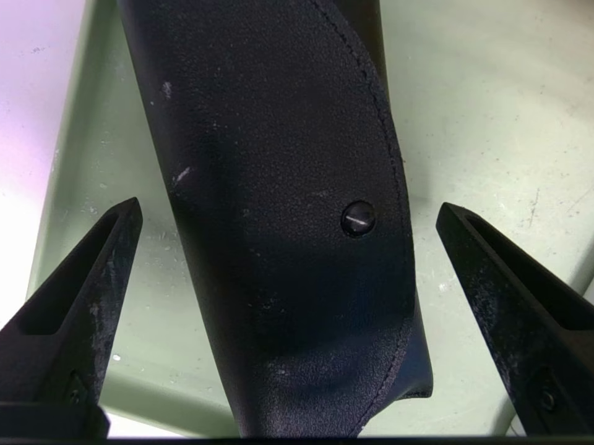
1. Judge whether the black leather case at (283, 204) lies more than 20 centimeters away from the camera.
No.
2. Check whether the distance from the camera to the spot at pixel (537, 58) is below 6 centimeters.
No.
3. How far does the camera sit from the spot at pixel (236, 165)? (in cm) No need to be exact.
About 10 centimeters.
4. Range to the spot at pixel (177, 342)? (in cm) No need to be exact.
About 15 centimeters.
5. So is the spot at pixel (51, 138) further from the camera than 20 centimeters, would you say?
No.
6. Depth to the spot at pixel (44, 174), please. (in cm) No need to be exact.
About 13 centimeters.
7. between the spot at pixel (90, 356) and the spot at pixel (367, 75) which is further from camera
The spot at pixel (367, 75).
